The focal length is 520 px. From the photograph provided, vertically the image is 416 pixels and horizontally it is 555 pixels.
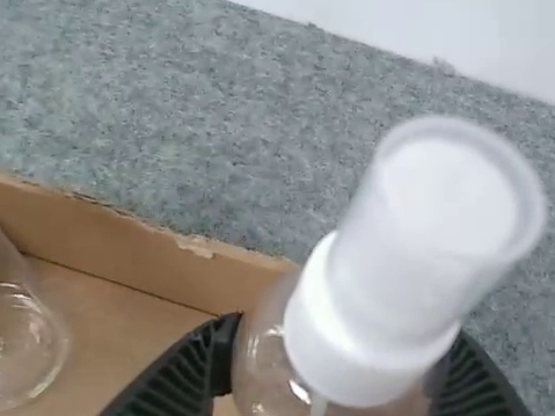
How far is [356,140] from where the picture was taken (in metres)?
0.316

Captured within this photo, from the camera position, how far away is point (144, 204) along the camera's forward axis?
0.280 meters

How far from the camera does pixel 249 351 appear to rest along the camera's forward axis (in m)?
0.114

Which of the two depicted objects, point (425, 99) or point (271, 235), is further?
point (425, 99)

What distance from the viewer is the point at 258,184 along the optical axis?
0.295m

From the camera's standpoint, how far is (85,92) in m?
0.303

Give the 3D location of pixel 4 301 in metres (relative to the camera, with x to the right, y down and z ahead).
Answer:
(-0.119, 0.041, 0.240)

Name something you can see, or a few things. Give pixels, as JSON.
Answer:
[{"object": "capped bottle", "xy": [429, 224]}]

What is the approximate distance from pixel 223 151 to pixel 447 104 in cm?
14.8

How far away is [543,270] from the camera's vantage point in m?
0.285

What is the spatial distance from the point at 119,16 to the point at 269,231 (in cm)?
16.7

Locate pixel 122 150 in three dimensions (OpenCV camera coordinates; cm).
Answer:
(-8.3, -3.1, 29.0)

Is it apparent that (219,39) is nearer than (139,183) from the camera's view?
No

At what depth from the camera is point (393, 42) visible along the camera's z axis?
1.129ft

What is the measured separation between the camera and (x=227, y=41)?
0.337 metres

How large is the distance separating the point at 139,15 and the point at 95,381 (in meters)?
0.222

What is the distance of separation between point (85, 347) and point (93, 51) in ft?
0.575
